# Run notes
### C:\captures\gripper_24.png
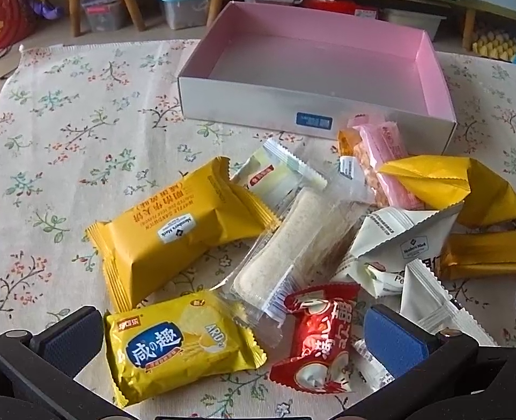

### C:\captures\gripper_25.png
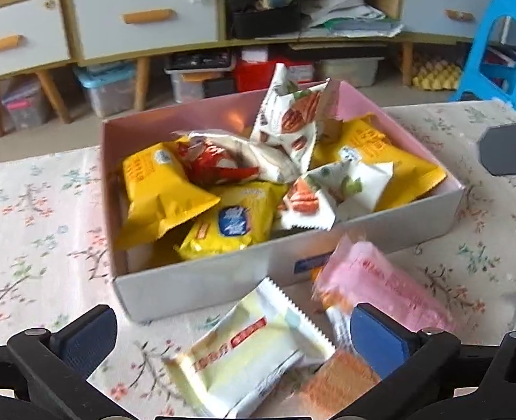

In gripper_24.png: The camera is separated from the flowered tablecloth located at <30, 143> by 13.8 in.
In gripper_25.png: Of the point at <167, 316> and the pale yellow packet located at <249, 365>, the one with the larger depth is the point at <167, 316>.
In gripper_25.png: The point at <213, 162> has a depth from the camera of 11.9 in.
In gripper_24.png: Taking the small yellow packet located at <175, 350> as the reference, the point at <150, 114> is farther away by 6.4 in.
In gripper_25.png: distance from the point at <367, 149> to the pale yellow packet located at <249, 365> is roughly 7.5 in
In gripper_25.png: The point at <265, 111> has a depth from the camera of 12.4 in.
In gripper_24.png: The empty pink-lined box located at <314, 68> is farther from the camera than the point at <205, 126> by 2.6 in.
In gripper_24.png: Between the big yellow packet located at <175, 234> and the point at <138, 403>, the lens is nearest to the point at <138, 403>.
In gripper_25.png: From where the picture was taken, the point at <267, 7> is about 37.1 in away.
